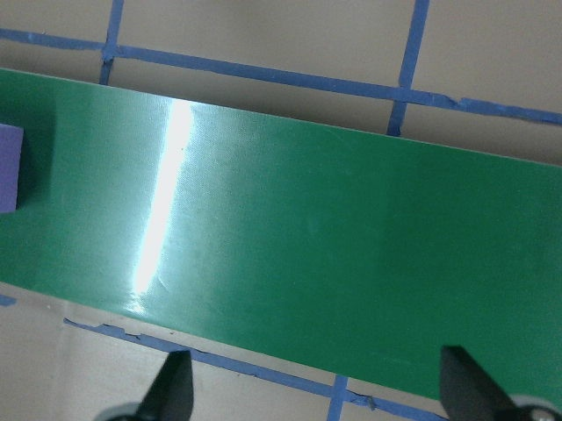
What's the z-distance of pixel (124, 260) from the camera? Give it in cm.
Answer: about 28.0 centimeters
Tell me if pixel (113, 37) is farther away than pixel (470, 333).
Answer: yep
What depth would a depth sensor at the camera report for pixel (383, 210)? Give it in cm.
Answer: about 24.7 centimeters
